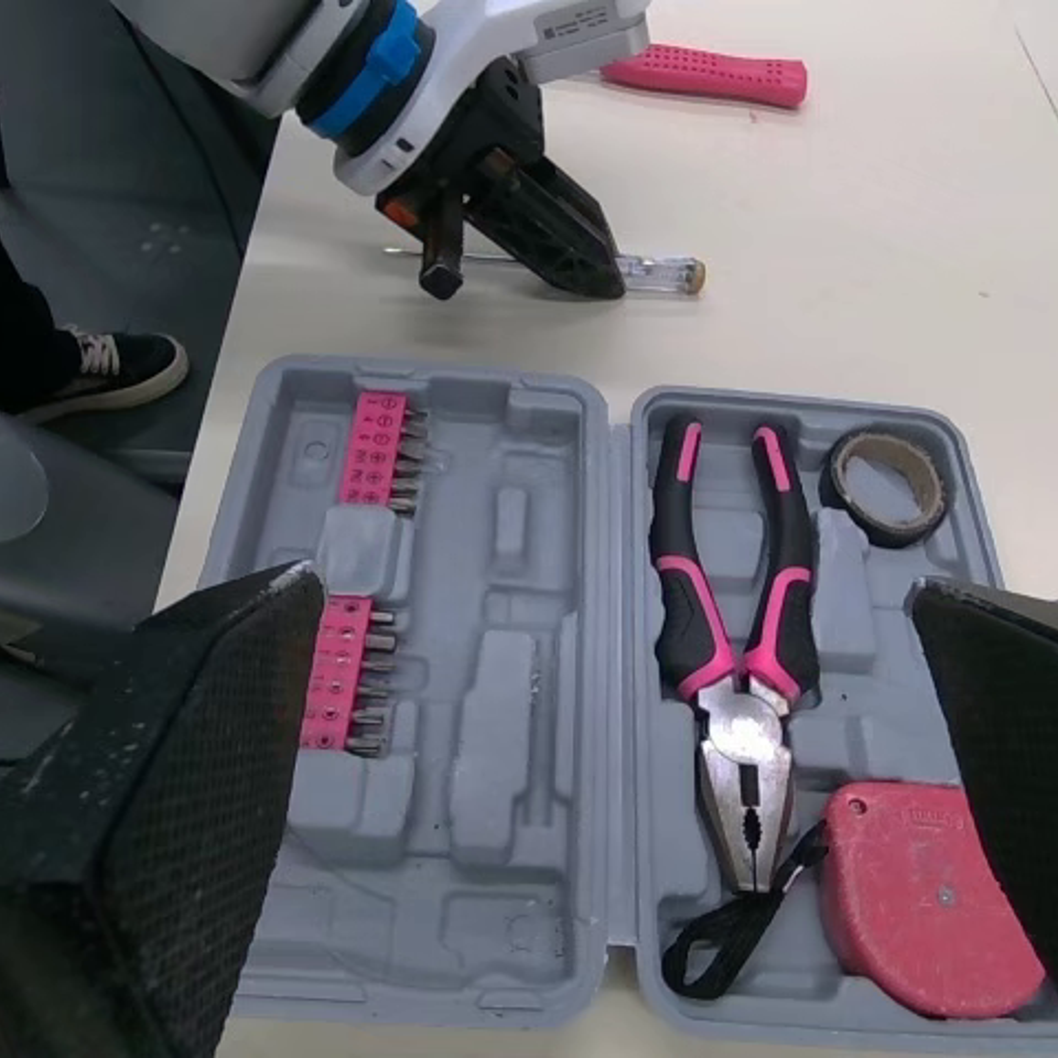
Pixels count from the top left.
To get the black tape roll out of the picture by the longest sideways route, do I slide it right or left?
Left
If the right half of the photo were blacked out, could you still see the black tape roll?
No
